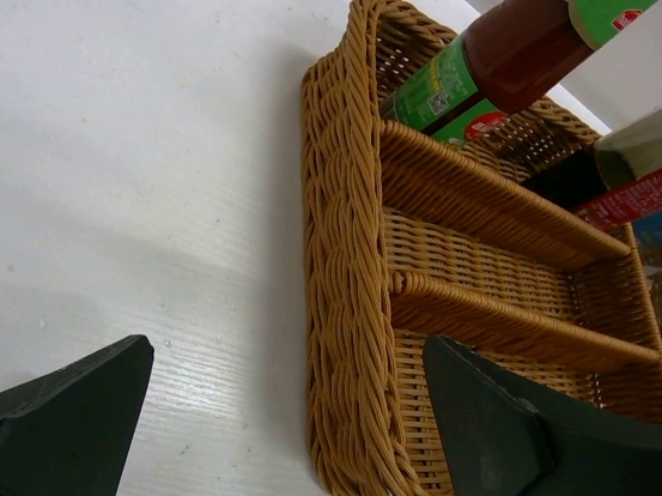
Sideways, where's the wicker tray near <426, 242> compared to the fingertips? Answer: 3.5 inches right
How far does the wicker tray near <426, 242> lie from the point of view of this shot? Answer: 12.2 inches
